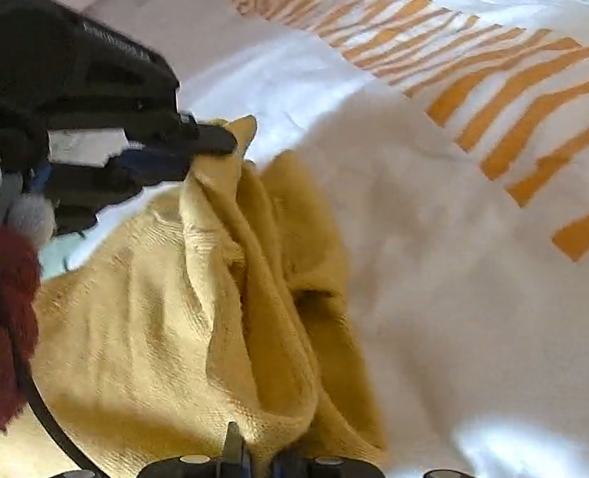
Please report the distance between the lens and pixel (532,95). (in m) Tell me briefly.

Pixel (532,95) has a depth from the camera of 0.213 m.

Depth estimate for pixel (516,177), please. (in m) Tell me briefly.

In this image, the depth of pixel (516,177) is roughly 0.196 m.

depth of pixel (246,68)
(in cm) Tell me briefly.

In this image, the depth of pixel (246,68) is roughly 48.9 cm.

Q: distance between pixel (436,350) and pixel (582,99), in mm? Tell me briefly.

Between pixel (436,350) and pixel (582,99), the distance is 125 mm.

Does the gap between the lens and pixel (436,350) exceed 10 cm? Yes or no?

Yes

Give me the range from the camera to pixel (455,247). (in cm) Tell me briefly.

From the lens, pixel (455,247) is about 19.2 cm away.

